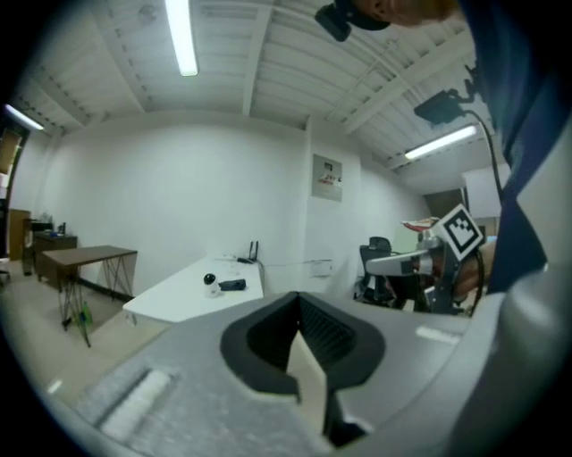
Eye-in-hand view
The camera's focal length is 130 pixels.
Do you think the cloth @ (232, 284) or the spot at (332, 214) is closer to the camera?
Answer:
The cloth @ (232, 284).
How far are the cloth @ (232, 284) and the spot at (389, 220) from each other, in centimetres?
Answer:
283.7 centimetres.
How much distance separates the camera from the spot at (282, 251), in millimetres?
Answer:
1627 millimetres.
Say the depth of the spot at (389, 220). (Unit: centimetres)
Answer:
232.8 centimetres.
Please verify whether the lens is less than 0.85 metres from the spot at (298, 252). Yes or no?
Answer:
No.
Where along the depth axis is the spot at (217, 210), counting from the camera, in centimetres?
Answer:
139.2 centimetres.
